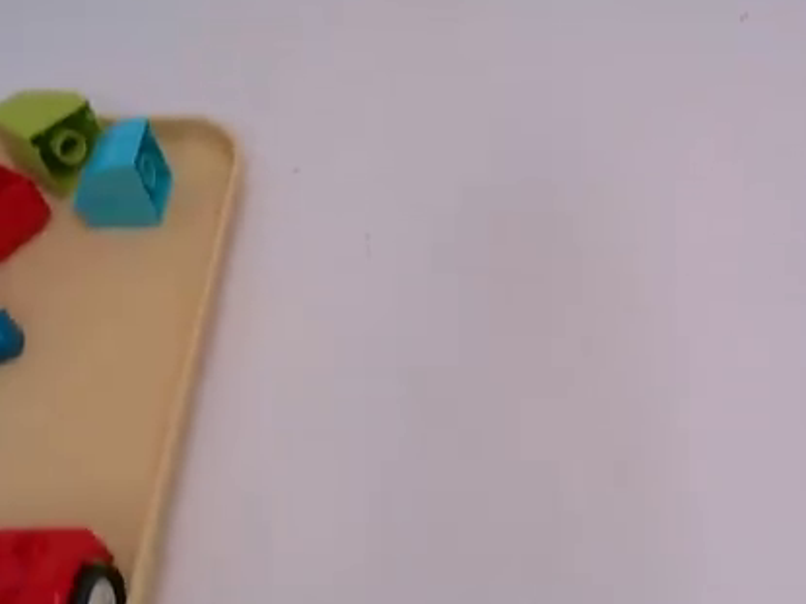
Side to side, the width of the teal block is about 4 centimeters.
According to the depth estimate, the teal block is 30 centimeters from the camera.
